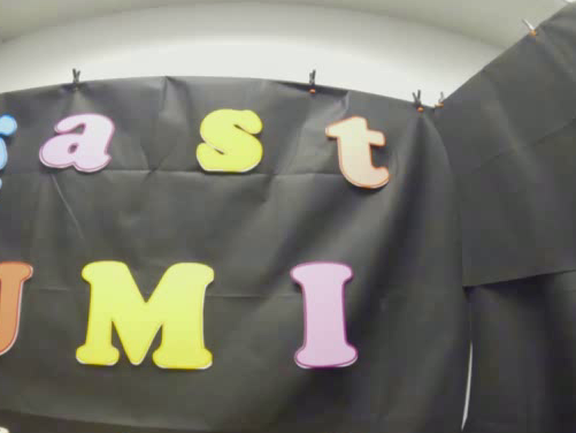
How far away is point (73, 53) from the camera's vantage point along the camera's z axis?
1759 mm

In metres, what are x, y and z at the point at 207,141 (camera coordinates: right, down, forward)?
(-0.239, -0.275, 1.123)

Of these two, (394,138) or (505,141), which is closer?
(505,141)

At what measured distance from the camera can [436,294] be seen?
0.983 meters

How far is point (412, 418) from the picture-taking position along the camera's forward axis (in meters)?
0.820

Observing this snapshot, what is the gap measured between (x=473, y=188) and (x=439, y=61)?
1.534 metres

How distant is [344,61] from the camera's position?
1.860 m

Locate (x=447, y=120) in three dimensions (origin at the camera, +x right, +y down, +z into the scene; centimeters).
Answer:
(58.1, -42.2, 121.8)

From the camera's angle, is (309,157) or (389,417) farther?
(309,157)

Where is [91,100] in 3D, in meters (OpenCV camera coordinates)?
(-0.663, -0.516, 1.143)

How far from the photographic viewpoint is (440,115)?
4.161ft

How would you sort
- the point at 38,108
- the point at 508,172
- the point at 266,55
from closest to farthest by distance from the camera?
the point at 508,172, the point at 38,108, the point at 266,55

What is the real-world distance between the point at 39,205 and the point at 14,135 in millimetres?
395

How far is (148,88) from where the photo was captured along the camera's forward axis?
1.196 metres

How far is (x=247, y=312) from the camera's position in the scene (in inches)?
35.52

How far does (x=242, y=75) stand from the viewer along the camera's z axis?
133.3 cm

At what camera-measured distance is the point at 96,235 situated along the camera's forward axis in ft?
3.030

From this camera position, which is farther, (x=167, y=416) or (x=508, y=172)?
(x=508, y=172)

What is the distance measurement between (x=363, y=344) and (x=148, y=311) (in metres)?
0.573

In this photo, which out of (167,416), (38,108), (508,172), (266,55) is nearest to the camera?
(167,416)

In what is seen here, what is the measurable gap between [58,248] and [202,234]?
0.417 meters

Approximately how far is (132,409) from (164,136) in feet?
2.998

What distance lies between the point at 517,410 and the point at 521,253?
16.95 inches
